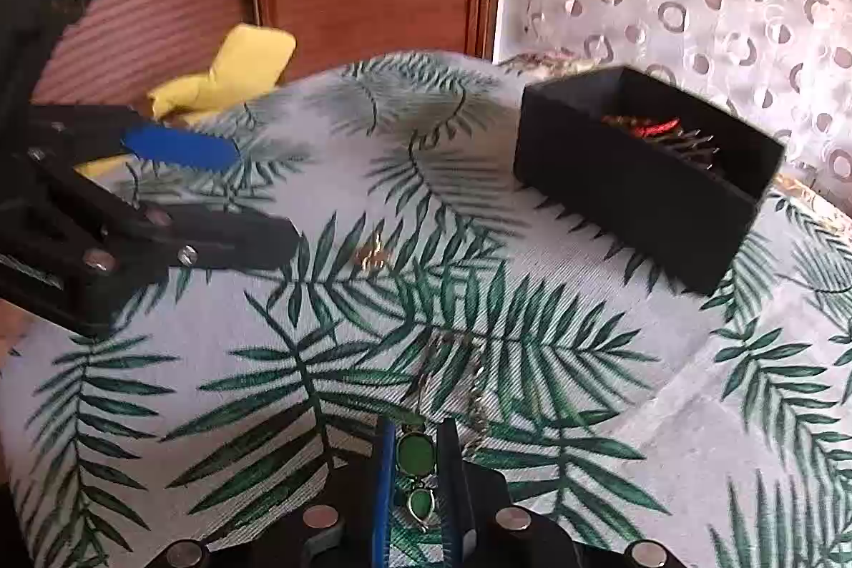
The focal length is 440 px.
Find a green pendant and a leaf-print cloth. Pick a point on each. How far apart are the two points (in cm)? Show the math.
Green pendant: at (415, 446), depth ≈ 11.8 cm
Leaf-print cloth: at (785, 427), depth ≈ 13.1 cm
Offset across the image ≈ 15.4 cm
Depth offset = 13.1 − 11.8 = 1.3 cm
Total distance = √(offset across the image² + depth offset²) = √(15.4² + 1.3²) = 15.5 cm
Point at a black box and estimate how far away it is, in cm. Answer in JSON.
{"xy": [689, 217], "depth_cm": 16.2}
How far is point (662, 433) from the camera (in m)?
0.135
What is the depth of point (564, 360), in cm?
15.7
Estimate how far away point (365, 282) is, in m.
0.184
